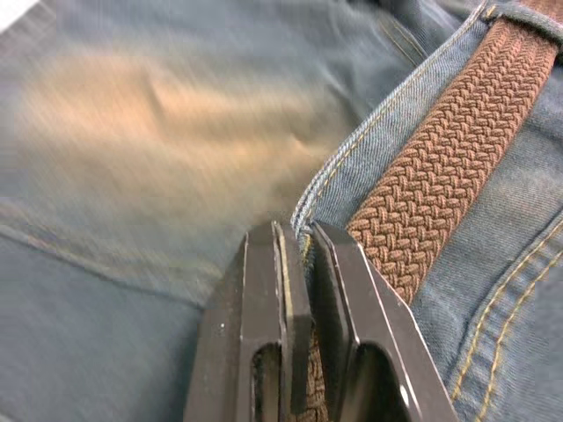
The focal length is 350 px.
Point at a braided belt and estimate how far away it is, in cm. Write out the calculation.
Pixel: (440, 185)
Opposite edges: (416, 130), (488, 176)
Size in the image = sqrt((488 - 416)^2 + (176 - 130)^2) = 85 px
Physical size ≈ 2.7 cm
Distance = focal length * physical size / size in the image = 350 * 2.7 / 85 = 11.1 cm
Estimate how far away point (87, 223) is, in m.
0.096
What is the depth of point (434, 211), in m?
0.101
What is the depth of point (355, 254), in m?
0.073
